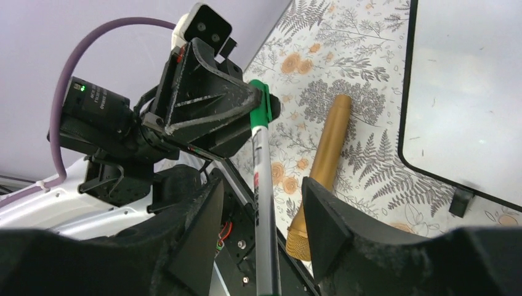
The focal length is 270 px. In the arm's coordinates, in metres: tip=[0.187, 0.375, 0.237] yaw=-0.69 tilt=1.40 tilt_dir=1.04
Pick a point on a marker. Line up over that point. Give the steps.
Marker: pixel (267, 258)
Where the gripper would land: (262, 183)
Offset right in the picture ≈ 0.012 m
Offset up in the picture ≈ -0.041 m
Picture right, in the arm's axes = (cos(yaw), sin(yaw)) = (cos(-0.69), sin(-0.69)) = (0.771, -0.637)
Picture up, in the arm's axes = (-sin(yaw), cos(yaw)) = (0.637, 0.771)
Move = offset right * picture right + offset up * picture up = 0.012 * (0.771, -0.637) + (-0.041) * (0.637, 0.771) = (-0.017, -0.039) m
Goal = tip + move = (0.187, 0.375) + (-0.017, -0.039) = (0.170, 0.336) m
Distance to move = sqrt((-0.017)^2 + (-0.039)^2) = 0.043 m
Lined up to begin with (within 0.02 m)? 0.043 >= 0.02, so no
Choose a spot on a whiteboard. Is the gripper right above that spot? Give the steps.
Whiteboard: pixel (461, 123)
Where the gripper would land: (262, 183)
Offset right in the picture ≈ 0.093 m
Offset up in the picture ≈ 0.074 m
Picture right, in the arm's axes = (cos(yaw), sin(yaw)) = (cos(-0.69), sin(-0.69)) = (0.771, -0.637)
Picture up, in the arm's axes = (-sin(yaw), cos(yaw)) = (0.637, 0.771)
Move = offset right * picture right + offset up * picture up = 0.093 * (0.771, -0.637) + 0.074 * (0.637, 0.771) = (0.119, -0.002) m
Goal = tip + move = (0.187, 0.375) + (0.119, -0.002) = (0.306, 0.373) m
Distance to move = sqrt(0.119^2 + (-0.002)^2) = 0.119 m
Lined up (within 0.02 m)? 0.119 >= 0.02, so no
